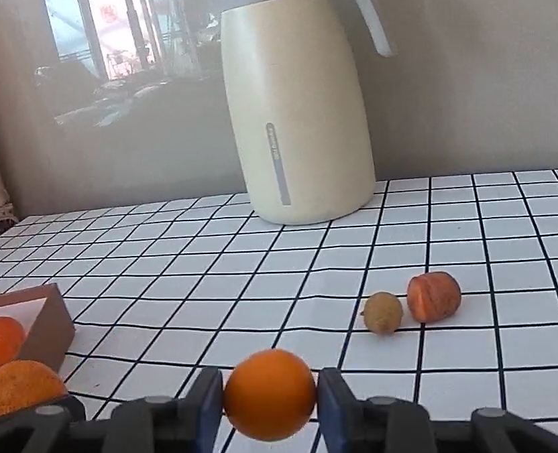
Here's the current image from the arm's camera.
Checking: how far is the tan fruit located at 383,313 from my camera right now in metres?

0.291 metres.

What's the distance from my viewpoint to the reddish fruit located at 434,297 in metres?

0.289 metres.

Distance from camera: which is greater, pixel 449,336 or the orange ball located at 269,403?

Pixel 449,336.

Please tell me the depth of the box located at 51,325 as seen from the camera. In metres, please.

0.332 metres.

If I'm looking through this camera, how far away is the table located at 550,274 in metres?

0.316 metres.

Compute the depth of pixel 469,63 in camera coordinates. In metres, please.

0.495 metres.

